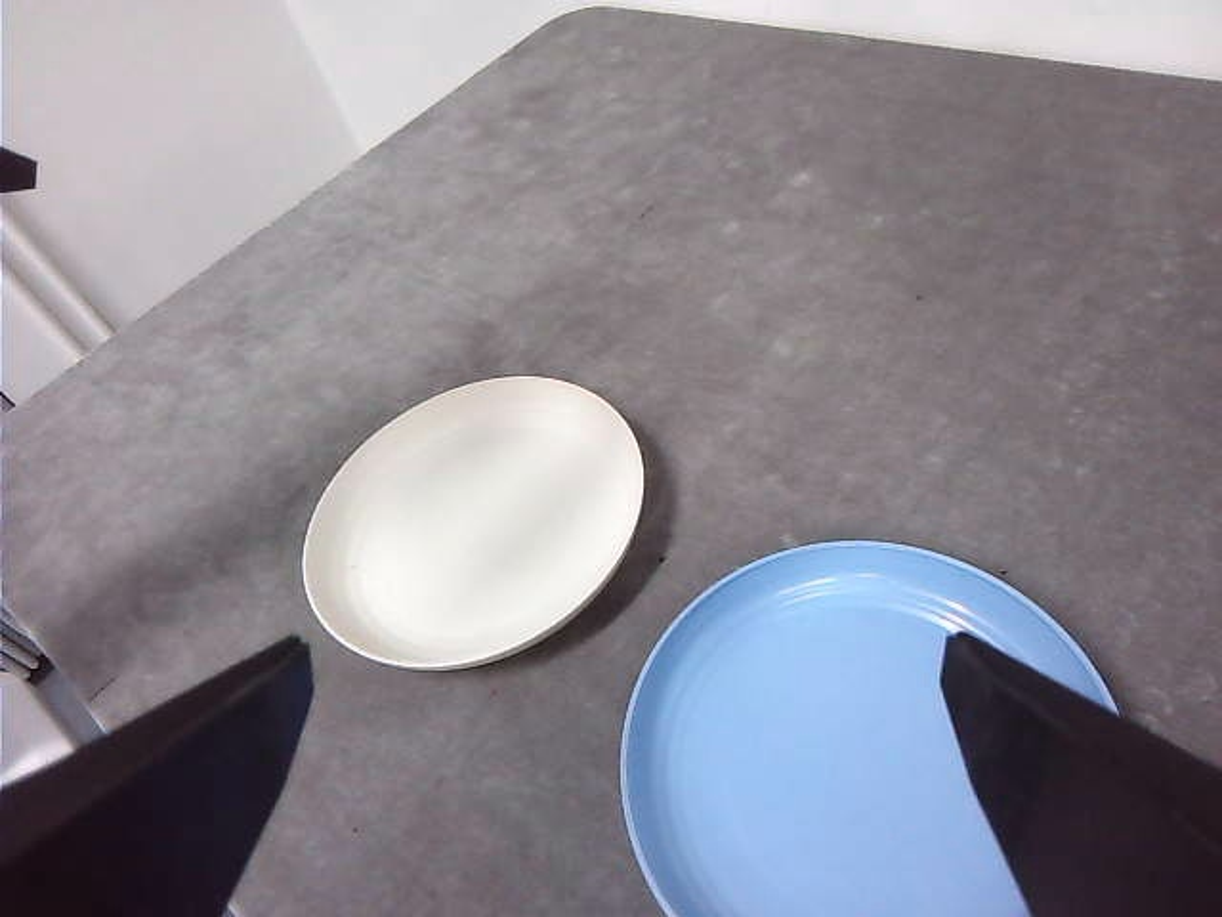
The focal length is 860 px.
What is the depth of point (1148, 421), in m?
0.443
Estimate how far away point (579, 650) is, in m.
0.433
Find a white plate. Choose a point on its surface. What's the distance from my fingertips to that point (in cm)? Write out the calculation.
Where the fingertips would meet: pixel (633, 662), depth ≈ 12.3 cm
White plate: pixel (478, 520), depth ≈ 49.9 cm
Forward = object depth - fingertip depth = 49.9 - 12.3 = 37.6 cm
Right of the fingertips ≈ -8.7 cm
Down from the fingertips ≈ 0.8 cm
Total distance = √(forward² + right² + down²) = √(37.6² + (-8.7)² + 0.8²) = 38.6 cm
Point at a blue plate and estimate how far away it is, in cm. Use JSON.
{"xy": [795, 778], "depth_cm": 36.7}
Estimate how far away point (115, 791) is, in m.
0.083
